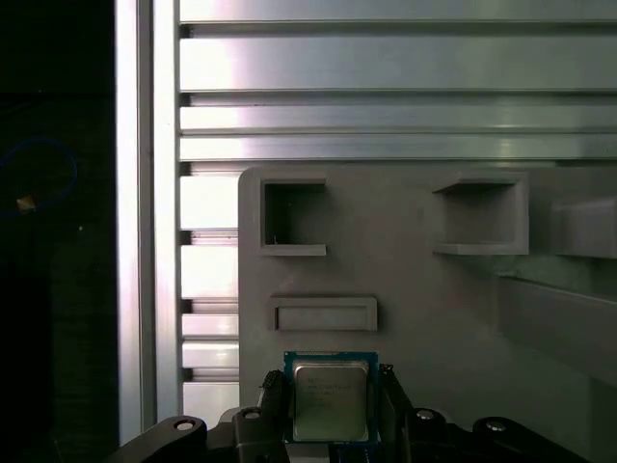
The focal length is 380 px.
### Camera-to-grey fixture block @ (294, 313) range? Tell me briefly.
8 inches from the camera.

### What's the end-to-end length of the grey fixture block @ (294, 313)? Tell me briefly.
Somewhere around 2 inches.

